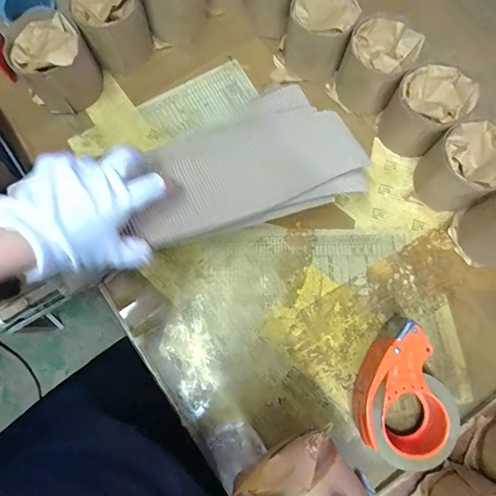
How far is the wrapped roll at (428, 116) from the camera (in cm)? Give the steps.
Opposite edges: (456, 68), (395, 153)
Real size ≈ 14.9 cm
Size in the image = √((456 − 395)² + (153 − 68)²) = 105 px
Focal length ≈ 380 px
Distance = focal length × real size ÷ size in the image = 380 × 14.9 ÷ 105 = 53.9 cm
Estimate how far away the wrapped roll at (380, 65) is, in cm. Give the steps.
Opposite edges: (400, 20), (345, 109)
Real size ≈ 15.3 cm
Size in the image = √((400 − 345)² + (109 − 20)²) = 105 px
Distance = focal length × real size ÷ size in the image = 380 × 15.3 ÷ 105 = 55.4 cm
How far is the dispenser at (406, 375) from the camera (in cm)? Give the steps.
Opposite edges: (382, 328), (439, 465)
Real size ≈ 18.5 cm
Size in the image = √((439 − 382)² + (465 − 328)²) = 148 px
Distance = focal length × real size ÷ size in the image = 380 × 18.5 ÷ 148 = 47.5 cm
